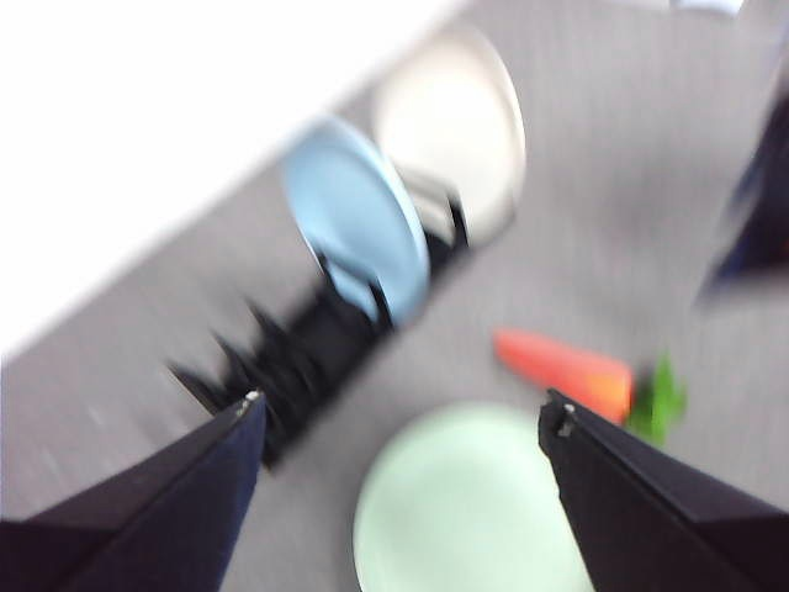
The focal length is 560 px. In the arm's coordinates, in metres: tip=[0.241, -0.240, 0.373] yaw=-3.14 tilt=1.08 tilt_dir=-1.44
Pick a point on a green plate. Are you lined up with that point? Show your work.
Green plate: pixel (467, 506)
Spot straight below the gripper: below the image
Gap right in the image ≈ -0.036 m
Gap up in the image ≈ 0.108 m
Image right, in the arm's axes = (cos(yaw), sin(yaw)) = (cos(-3.14), sin(-3.14)) = (-1.000, -0.002)
Image up, in the arm's axes = (-sin(yaw), cos(yaw)) = (0.002, -1.000)
Move = gap right × image right + gap up × image up = -0.036 × (-1.000, -0.002) + 0.108 × (0.002, -1.000) = (0.036, -0.108) m
New position = tip + move = (0.241, -0.240) + (0.036, -0.108) = (0.277, -0.348) m
Length of the move = √(0.036² + (-0.108)²) = 0.114 m
Lined up (within 0.02 m)? 0.114 ≥ 0.02, so no
